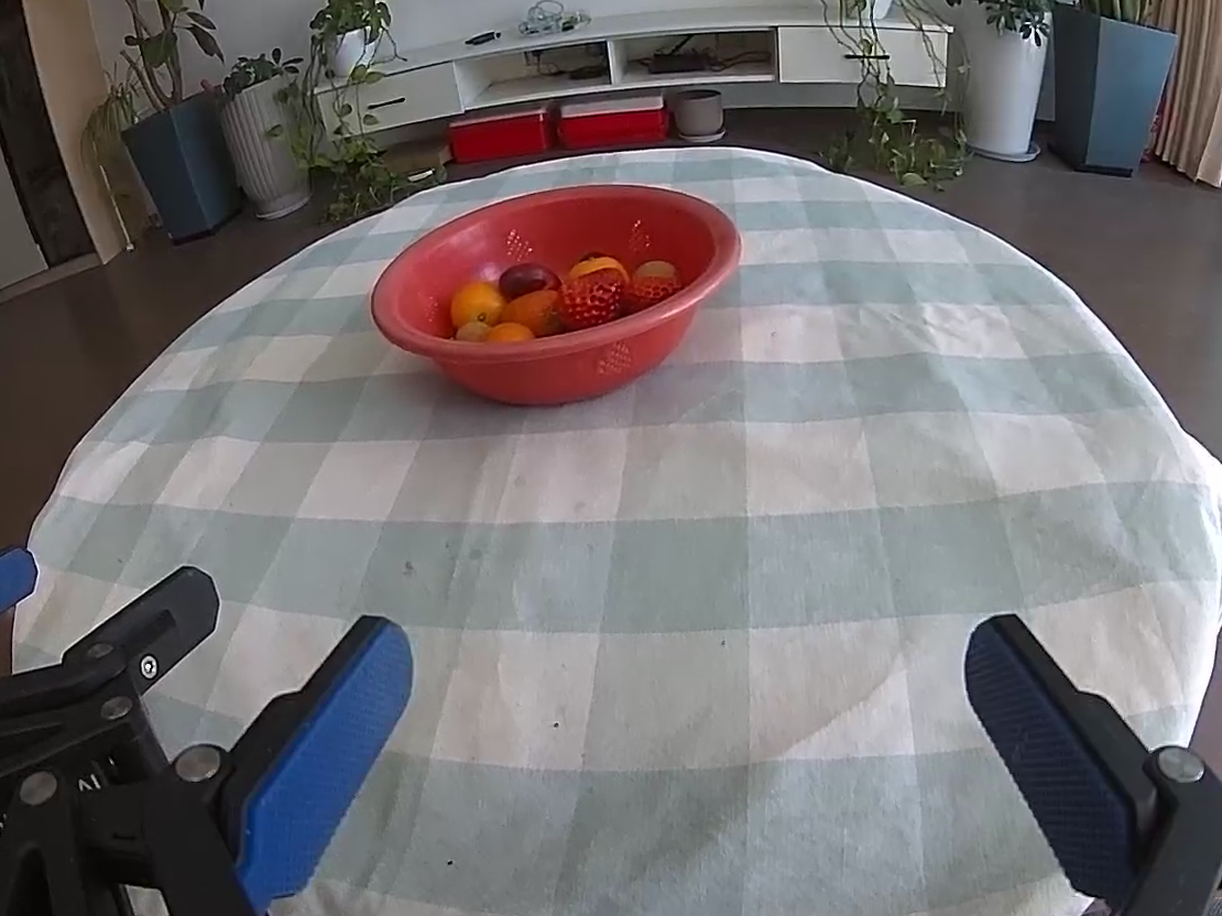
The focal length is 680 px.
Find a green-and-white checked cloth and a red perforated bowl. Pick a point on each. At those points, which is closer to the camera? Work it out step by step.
Green-and-white checked cloth: at (686, 819), depth ≈ 17.8 cm
Red perforated bowl: at (631, 222), depth ≈ 41.1 cm
Comparison: 17.8 < 41.1
Closer: green-and-white checked cloth
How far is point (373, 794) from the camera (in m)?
0.186
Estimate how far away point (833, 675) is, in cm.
21.4
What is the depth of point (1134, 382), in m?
0.312
